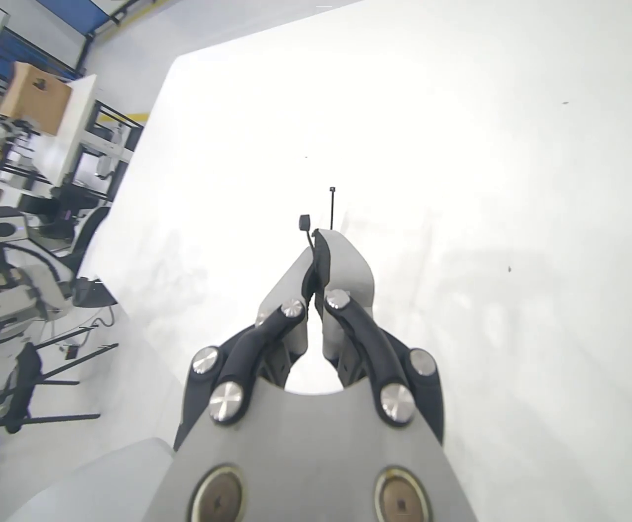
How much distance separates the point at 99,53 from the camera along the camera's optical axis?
2.957m

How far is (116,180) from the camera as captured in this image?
6.028 ft

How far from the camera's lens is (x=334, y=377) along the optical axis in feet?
0.715

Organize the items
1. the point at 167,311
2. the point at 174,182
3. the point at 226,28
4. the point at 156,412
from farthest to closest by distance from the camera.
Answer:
the point at 226,28, the point at 156,412, the point at 174,182, the point at 167,311

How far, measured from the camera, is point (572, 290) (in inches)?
6.11

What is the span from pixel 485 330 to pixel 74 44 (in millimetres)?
5502

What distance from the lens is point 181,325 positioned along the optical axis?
346 millimetres

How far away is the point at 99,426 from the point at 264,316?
267.8cm

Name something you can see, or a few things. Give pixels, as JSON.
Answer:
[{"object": "thin black zip tie", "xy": [304, 223]}, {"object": "straight zip tie", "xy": [333, 207]}, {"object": "cardboard box", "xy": [35, 98]}]

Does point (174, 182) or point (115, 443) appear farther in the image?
point (115, 443)

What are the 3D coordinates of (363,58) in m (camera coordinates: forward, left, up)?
(0.267, -0.054, 0.231)

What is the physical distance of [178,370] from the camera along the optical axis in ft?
1.074

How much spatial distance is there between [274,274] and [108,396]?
2.396m

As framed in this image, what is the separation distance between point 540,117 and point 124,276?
681mm

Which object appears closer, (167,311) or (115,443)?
(167,311)

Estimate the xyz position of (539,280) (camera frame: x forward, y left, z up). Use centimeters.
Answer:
(16.4, -16.3, -2.2)

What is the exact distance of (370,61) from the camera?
0.261 meters

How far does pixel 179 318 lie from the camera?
1.153ft
